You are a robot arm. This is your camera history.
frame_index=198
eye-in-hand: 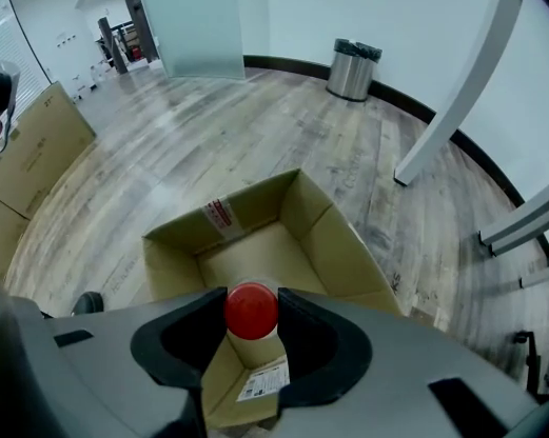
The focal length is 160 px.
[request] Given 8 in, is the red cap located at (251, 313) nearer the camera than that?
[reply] yes
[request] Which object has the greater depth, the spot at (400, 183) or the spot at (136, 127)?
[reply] spot at (136, 127)
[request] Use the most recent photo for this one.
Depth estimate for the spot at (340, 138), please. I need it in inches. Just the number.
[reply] 21
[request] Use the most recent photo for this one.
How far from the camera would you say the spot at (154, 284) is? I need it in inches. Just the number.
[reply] 7
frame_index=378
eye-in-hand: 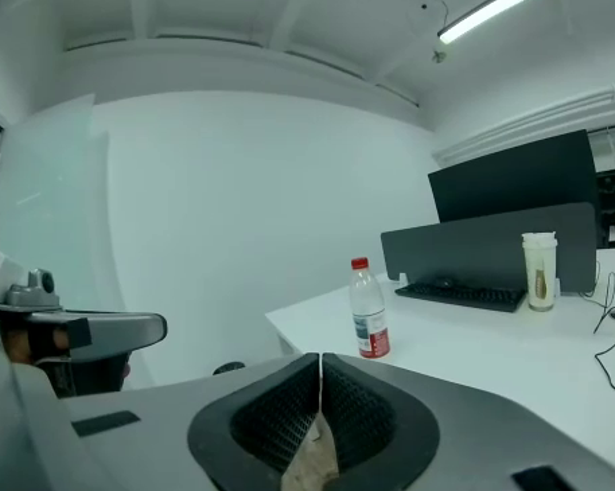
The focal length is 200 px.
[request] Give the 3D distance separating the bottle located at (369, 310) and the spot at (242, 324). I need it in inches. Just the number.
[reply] 53
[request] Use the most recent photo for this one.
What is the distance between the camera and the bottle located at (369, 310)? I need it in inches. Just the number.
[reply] 13
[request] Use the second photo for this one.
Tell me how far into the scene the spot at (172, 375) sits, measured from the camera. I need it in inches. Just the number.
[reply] 47
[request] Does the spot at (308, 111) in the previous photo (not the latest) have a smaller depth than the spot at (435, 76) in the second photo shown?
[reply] yes
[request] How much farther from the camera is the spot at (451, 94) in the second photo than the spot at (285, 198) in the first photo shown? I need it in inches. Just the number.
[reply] 84
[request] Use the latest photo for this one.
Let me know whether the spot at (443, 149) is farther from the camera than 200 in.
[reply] no
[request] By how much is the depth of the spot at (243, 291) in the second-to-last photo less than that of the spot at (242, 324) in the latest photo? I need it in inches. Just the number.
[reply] 53
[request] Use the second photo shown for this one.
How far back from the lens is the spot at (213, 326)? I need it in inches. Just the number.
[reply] 54
